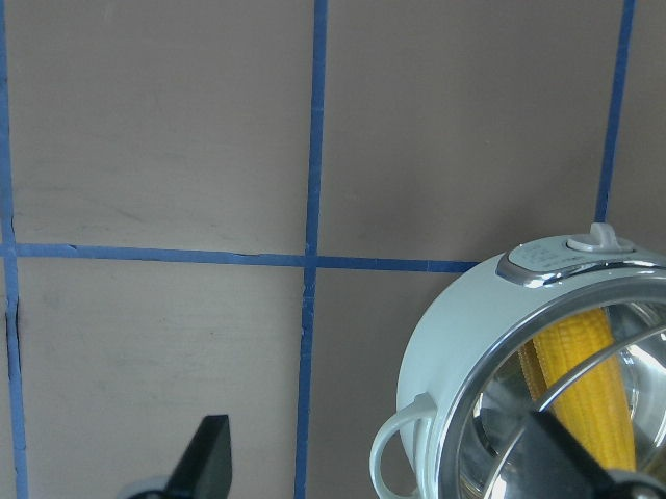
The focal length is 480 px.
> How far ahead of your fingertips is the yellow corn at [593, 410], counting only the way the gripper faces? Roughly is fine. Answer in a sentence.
Measured along the approach axis, the fingertips are short of the yellow corn at [593, 410] by 16 centimetres.
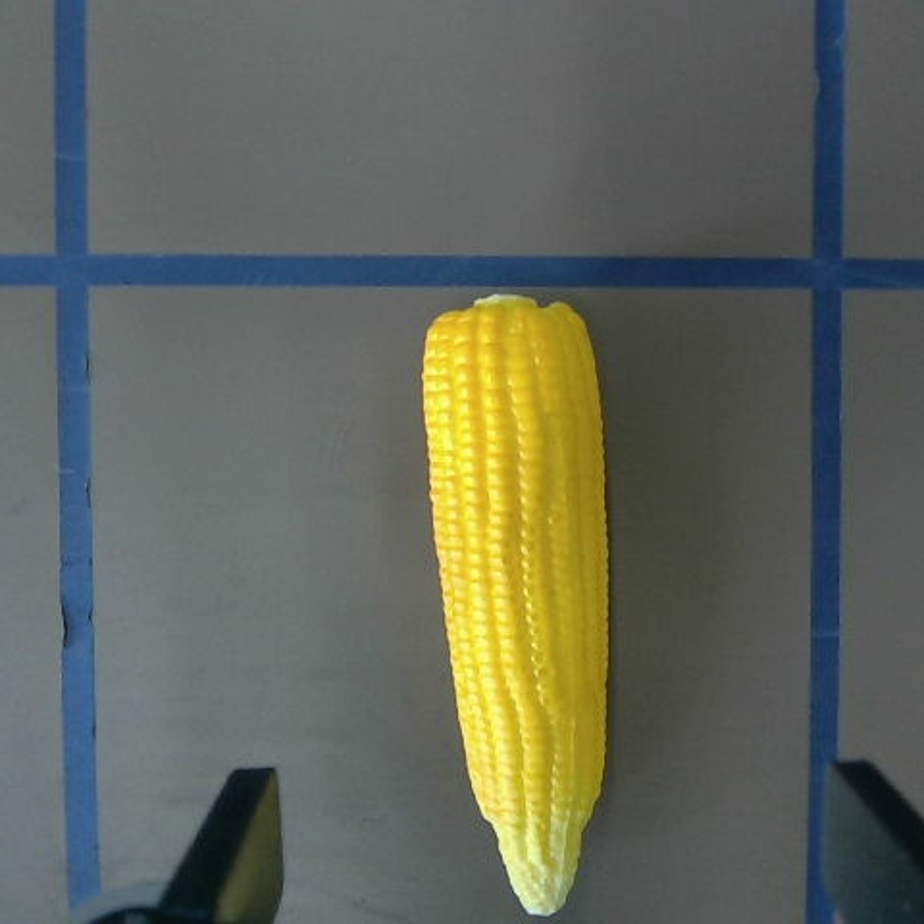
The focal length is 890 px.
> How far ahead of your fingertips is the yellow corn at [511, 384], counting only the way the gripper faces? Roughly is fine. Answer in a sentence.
Measured along the approach axis, the fingertips are short of the yellow corn at [511, 384] by 8 centimetres.
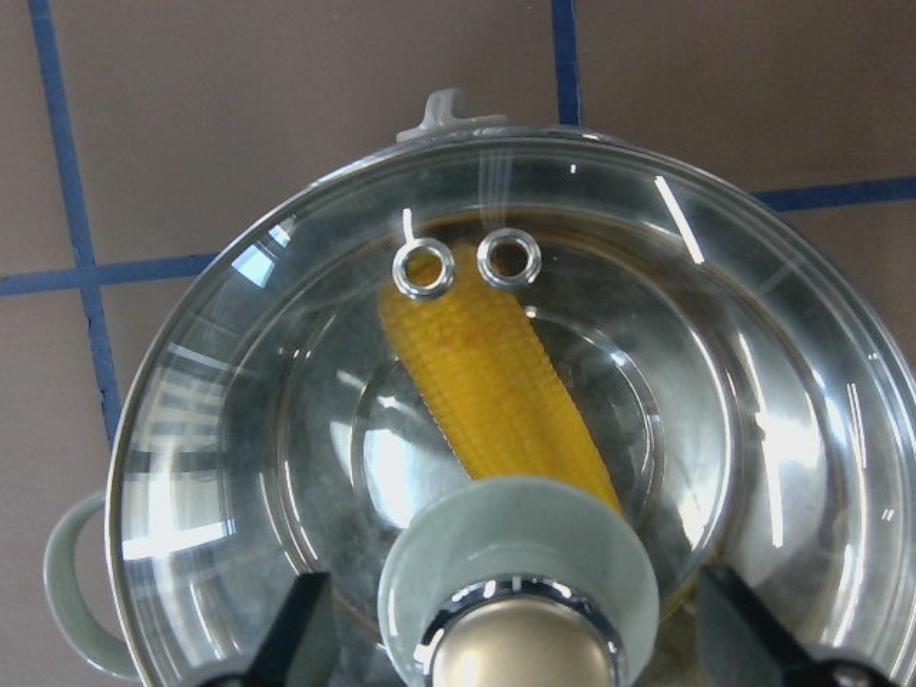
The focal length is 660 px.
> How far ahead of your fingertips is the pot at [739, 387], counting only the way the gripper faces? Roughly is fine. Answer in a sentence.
Measured along the approach axis, the fingertips are short of the pot at [739, 387] by 10 centimetres.
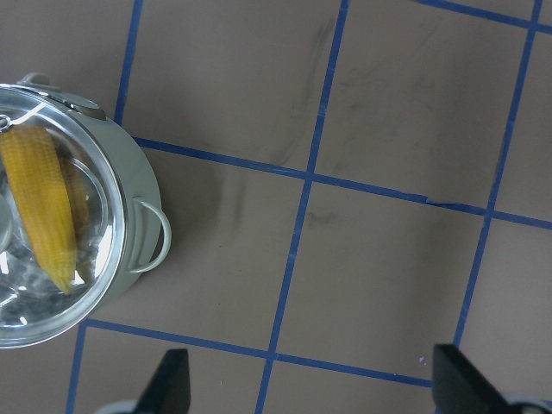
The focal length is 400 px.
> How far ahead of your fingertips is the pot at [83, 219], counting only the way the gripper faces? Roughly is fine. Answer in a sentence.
Measured along the approach axis, the fingertips are short of the pot at [83, 219] by 28 centimetres.
